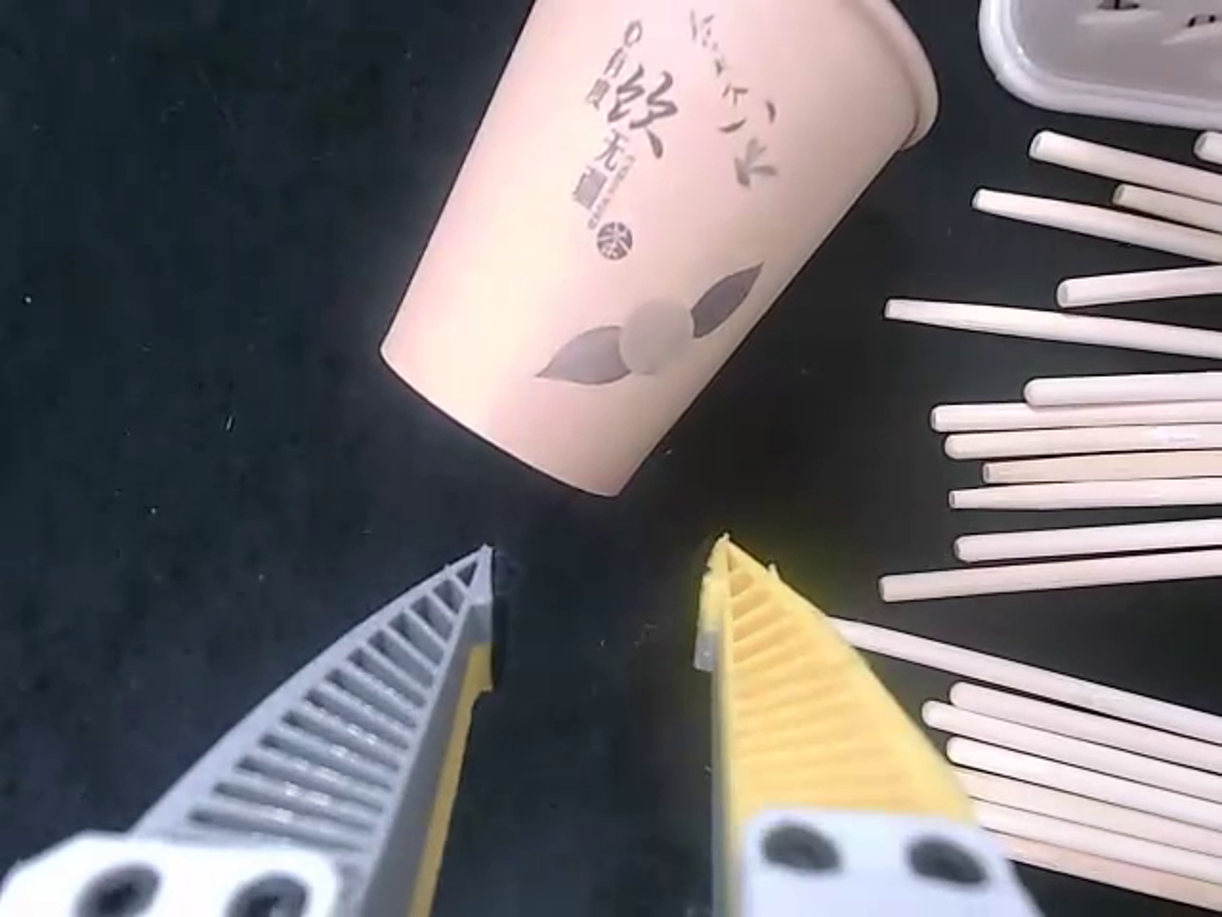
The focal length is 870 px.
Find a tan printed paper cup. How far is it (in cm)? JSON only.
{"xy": [650, 230], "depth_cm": 13.3}
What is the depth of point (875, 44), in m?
0.128
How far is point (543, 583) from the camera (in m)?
0.193
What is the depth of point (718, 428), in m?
0.192
